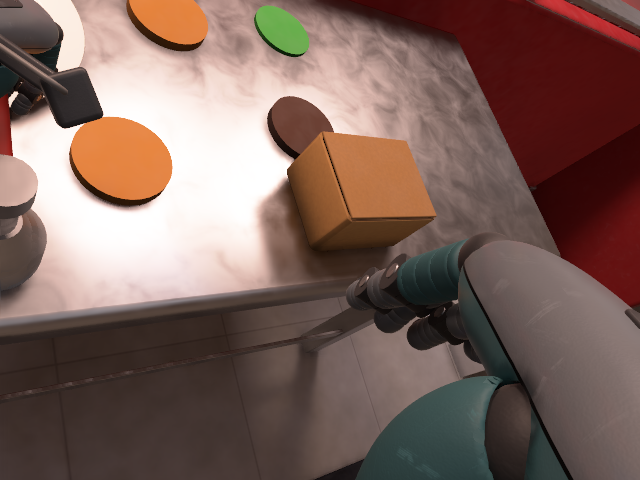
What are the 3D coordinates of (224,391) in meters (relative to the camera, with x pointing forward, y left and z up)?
(1.412, 0.266, -0.422)

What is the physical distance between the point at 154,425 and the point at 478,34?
4.308 ft

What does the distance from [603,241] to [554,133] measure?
0.766 m

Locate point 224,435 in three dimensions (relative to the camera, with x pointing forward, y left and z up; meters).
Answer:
(1.359, 0.256, -0.524)

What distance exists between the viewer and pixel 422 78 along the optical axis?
1033mm

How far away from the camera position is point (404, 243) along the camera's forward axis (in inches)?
30.70

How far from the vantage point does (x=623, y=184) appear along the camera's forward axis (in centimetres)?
247.8

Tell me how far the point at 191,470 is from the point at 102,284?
3.110 ft

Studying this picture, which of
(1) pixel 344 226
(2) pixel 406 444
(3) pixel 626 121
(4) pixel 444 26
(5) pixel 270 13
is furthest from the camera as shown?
(3) pixel 626 121

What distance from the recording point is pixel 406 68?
101.5cm

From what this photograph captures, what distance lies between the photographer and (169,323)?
1410 millimetres

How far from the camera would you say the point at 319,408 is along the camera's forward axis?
5.091ft

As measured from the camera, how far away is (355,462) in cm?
152.9

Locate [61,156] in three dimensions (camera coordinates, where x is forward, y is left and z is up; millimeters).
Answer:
(537, 274, 88)

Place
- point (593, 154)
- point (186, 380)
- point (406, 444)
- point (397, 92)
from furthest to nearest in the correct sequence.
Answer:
point (593, 154) > point (186, 380) > point (397, 92) > point (406, 444)

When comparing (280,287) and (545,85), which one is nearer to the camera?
(280,287)

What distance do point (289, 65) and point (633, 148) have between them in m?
2.253

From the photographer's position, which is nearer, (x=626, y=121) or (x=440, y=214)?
(x=440, y=214)

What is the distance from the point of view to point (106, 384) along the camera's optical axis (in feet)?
4.119

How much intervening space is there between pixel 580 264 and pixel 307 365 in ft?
5.848

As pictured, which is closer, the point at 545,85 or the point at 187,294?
the point at 187,294

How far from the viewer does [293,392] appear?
1.527 meters

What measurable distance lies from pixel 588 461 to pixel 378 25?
3.497ft
